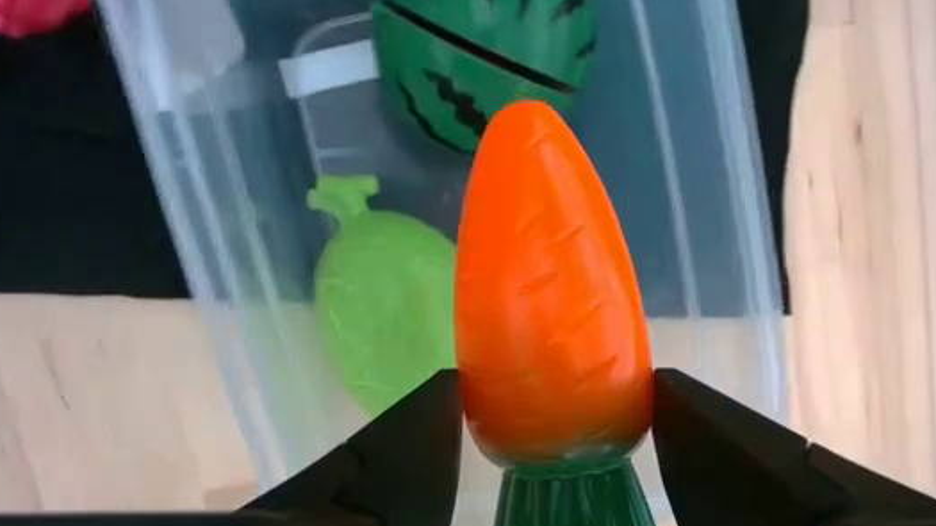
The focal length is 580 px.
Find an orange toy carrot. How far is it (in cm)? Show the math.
Pixel: (553, 345)
Edges: (457, 352), (643, 328)
Apparent size = √((643 - 457)² + (352 - 328)²) = 188 px
Real size ≈ 3.2 cm
Depth = focal length × real size / apparent size = 580 × 3.2 / 188 = 9.9 cm
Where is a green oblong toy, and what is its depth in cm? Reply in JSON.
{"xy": [385, 264], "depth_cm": 15.9}
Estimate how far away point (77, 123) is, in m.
0.171
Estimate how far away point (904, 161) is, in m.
0.253
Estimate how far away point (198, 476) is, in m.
0.196
